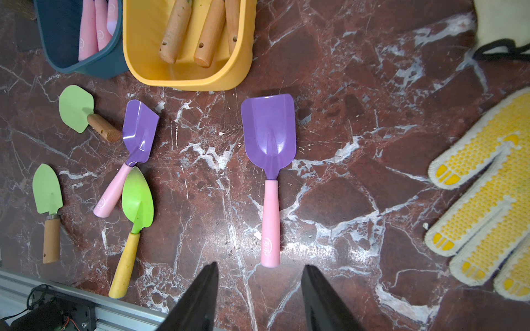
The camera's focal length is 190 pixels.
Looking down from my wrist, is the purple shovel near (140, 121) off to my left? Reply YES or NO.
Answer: YES
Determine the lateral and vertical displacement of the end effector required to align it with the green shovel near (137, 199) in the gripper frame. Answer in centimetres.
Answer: 22 cm to the left / 11 cm down
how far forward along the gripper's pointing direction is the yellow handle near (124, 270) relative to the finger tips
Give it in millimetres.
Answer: 145 mm
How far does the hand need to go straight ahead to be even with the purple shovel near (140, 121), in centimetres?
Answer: 24 cm
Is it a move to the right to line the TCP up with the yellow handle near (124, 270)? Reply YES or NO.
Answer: NO
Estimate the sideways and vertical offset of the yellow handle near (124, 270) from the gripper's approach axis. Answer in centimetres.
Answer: 23 cm to the left / 20 cm down
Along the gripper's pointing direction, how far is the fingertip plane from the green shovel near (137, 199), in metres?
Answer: 0.21 m
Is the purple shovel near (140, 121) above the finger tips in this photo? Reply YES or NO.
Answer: YES
